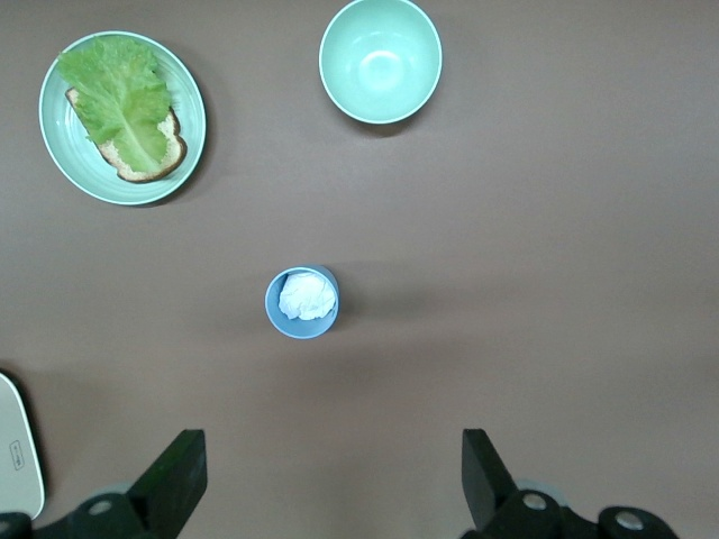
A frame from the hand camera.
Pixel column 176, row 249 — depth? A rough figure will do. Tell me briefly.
Looks like 56 cm.
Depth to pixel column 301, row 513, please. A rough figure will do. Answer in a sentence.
It's roughly 62 cm from the lens.
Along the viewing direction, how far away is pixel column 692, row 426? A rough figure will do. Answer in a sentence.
I'd say 59 cm.
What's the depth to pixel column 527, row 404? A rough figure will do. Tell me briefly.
Approximately 59 cm.
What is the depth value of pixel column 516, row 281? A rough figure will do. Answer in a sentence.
It's 56 cm away.
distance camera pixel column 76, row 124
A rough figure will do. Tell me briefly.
53 cm.
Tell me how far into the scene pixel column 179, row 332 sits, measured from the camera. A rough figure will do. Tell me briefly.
Roughly 58 cm.
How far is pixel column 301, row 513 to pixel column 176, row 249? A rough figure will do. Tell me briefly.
41 cm
